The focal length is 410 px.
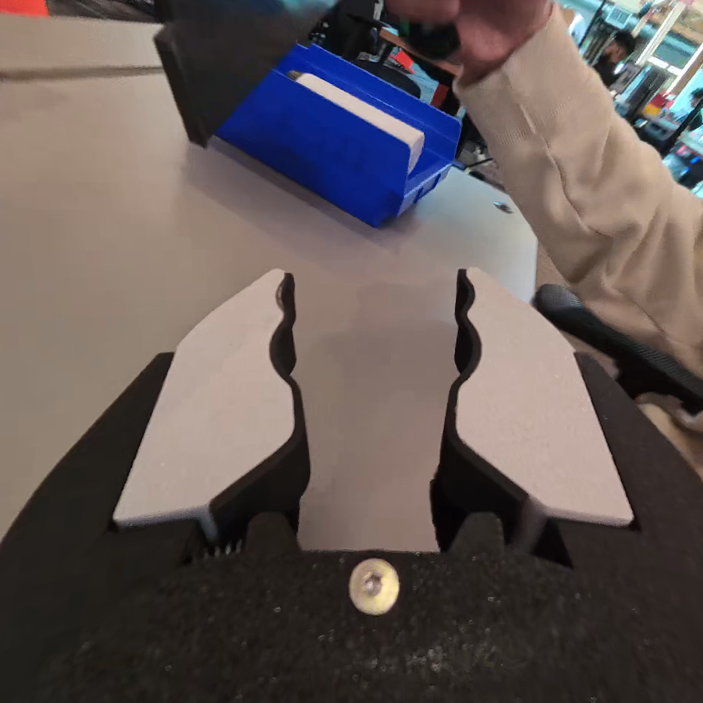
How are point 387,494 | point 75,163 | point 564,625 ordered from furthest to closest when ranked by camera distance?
1. point 75,163
2. point 387,494
3. point 564,625

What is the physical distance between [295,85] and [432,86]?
4.879m

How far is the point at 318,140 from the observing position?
0.406m

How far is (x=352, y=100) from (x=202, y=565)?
0.583 m

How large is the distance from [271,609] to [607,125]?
36.4 centimetres

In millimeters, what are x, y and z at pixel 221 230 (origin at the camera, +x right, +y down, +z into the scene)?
(-111, -108, 353)

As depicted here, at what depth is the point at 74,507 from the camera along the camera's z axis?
6.8 cm

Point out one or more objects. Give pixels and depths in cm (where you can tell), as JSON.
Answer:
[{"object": "blue bin", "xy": [341, 158], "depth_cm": 40.7}, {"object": "grey table", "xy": [52, 237], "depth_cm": 28.8}, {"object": "white block", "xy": [367, 111]}, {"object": "beige sleeve", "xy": [631, 211], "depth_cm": 29.7}]

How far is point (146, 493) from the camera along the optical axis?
6.9 centimetres

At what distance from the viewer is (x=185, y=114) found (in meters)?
0.085

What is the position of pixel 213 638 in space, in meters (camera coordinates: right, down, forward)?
(-0.015, 0.031, 0.050)

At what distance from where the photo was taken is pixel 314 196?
45.0 cm

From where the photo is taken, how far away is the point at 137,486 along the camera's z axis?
0.070 m

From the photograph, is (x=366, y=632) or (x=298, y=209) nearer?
(x=366, y=632)

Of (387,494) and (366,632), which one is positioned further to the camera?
(387,494)

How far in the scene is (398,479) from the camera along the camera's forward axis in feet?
0.818

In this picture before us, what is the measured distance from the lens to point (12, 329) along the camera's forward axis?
0.237 m

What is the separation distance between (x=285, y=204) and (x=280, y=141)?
0.080 metres
